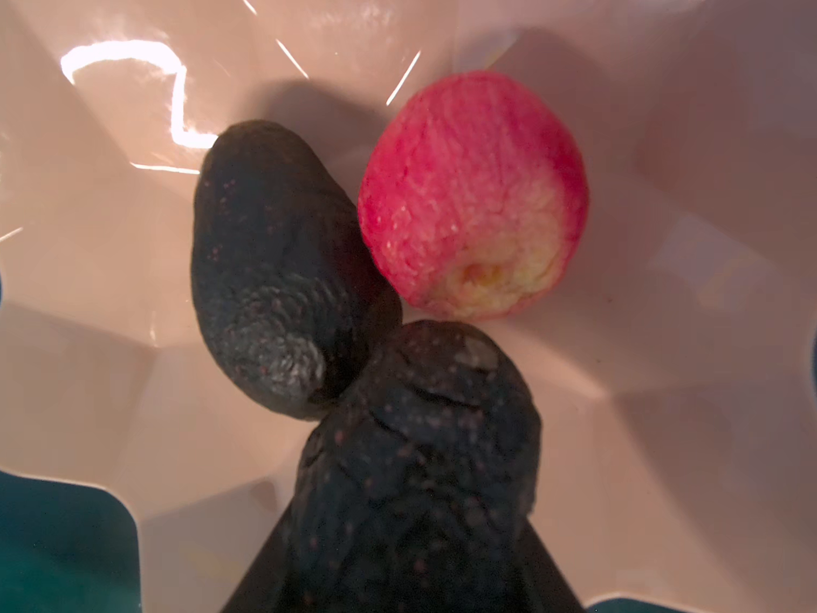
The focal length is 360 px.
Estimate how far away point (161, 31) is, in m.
0.109
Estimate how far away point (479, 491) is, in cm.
6.2
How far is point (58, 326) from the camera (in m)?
0.125
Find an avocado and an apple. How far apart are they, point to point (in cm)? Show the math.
Avocado: pixel (271, 268), depth ≈ 8.8 cm
Apple: pixel (473, 190), depth ≈ 7.5 cm
Offset across the image ≈ 4.8 cm
Depth offset = 8.8 - 7.5 = 1.3 cm
Total distance = √(offset across the image² + depth offset²) = √(4.8² + 1.3²) = 5.0 cm
